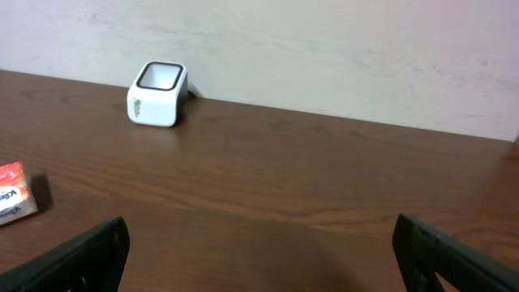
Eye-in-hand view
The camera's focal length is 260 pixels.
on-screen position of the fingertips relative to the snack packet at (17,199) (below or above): below
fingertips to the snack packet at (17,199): 11.8 in
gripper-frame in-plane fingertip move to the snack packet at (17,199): left 9.7 in, down 3.5 in
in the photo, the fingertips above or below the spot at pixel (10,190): below
